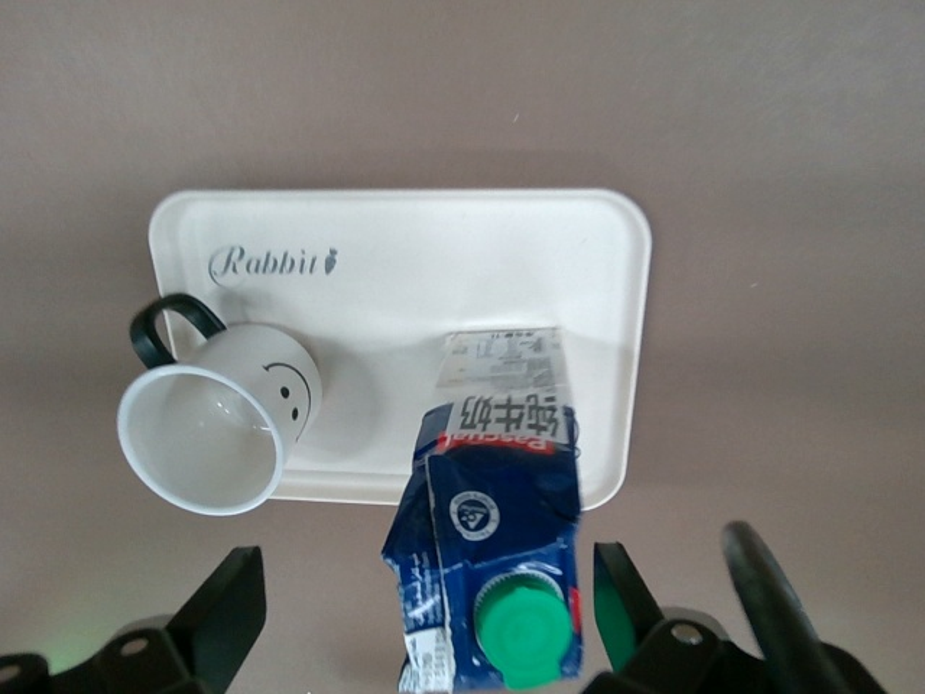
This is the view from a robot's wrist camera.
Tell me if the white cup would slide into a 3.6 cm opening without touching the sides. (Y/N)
N.
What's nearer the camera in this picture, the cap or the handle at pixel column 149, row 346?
cap
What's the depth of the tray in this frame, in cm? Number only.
35.5
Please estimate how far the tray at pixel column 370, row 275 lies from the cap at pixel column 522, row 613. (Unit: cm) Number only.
22.9
